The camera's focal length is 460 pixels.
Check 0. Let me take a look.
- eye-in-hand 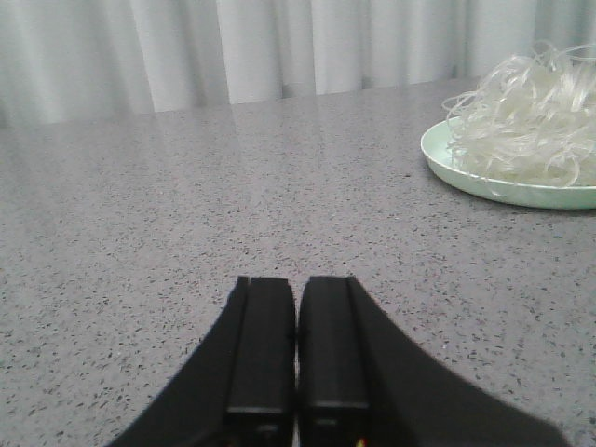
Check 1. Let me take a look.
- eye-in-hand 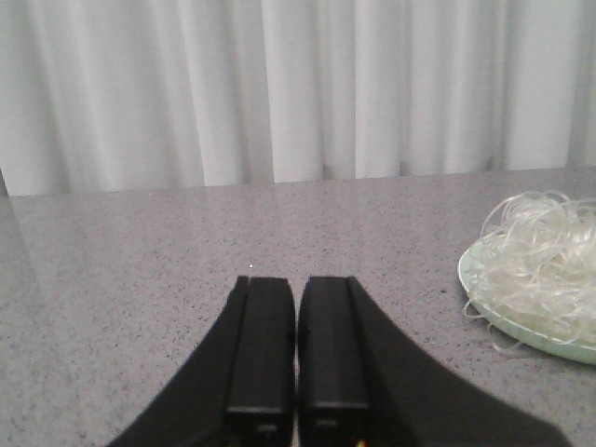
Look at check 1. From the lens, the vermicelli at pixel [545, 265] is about 0.314 m away.
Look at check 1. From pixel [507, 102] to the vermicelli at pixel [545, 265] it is 0.466 m.
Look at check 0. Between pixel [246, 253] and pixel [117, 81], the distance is 0.522 m.
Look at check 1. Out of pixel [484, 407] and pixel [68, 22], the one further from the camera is pixel [68, 22].
